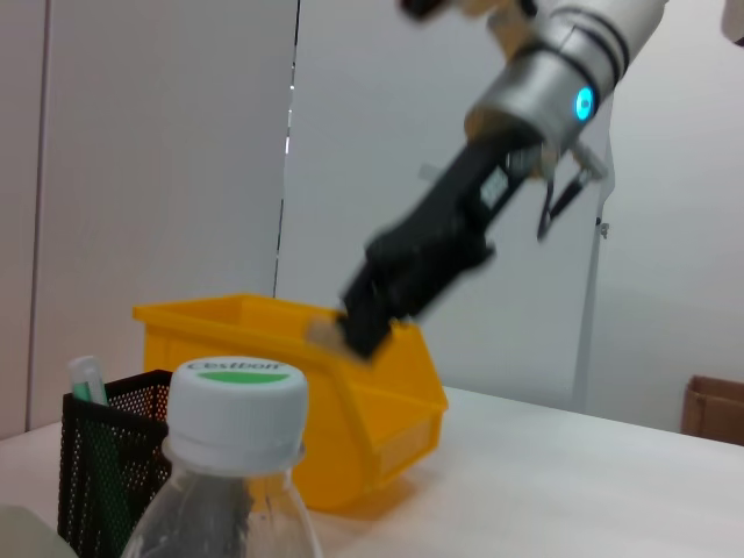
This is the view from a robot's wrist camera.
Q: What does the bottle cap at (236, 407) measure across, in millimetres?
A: The real width of the bottle cap at (236, 407) is roughly 31 mm.
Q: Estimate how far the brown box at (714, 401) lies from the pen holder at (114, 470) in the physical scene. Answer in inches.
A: Measured point to point, the pen holder at (114, 470) and the brown box at (714, 401) are 83.0 in apart.
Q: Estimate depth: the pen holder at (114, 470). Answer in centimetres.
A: The camera is separated from the pen holder at (114, 470) by 34.5 cm.
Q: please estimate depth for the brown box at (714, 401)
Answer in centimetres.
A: The z-distance from the camera to the brown box at (714, 401) is 209.6 cm.
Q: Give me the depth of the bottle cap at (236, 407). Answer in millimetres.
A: The depth of the bottle cap at (236, 407) is 151 mm.
